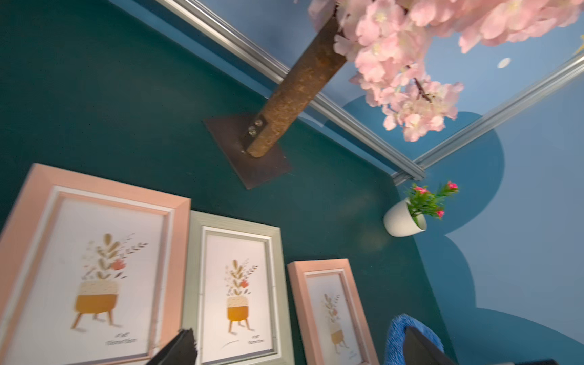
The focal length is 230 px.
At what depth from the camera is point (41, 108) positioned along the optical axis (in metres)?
0.258

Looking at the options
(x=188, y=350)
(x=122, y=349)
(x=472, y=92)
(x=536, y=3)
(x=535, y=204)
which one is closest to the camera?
(x=188, y=350)

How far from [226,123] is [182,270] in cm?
24.7

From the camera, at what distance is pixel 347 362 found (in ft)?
1.120

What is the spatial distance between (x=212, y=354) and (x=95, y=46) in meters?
0.404

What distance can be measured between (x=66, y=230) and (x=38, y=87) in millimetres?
164

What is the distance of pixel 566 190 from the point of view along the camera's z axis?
49.3 centimetres

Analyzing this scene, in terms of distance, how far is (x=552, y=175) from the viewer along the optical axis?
517 mm

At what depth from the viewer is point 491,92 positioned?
0.606 meters

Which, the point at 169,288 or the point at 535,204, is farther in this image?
the point at 535,204

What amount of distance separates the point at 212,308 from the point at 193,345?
0.653 ft

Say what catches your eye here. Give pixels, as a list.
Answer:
- cloth (397, 333)

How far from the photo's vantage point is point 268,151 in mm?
447

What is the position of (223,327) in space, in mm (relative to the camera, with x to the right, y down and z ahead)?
(-79, 157, 259)

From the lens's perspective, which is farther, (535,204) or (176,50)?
(535,204)

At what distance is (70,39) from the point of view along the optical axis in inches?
12.35

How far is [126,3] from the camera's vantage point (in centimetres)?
38.7

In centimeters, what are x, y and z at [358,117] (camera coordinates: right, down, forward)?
(18.6, -16.7, 63.4)
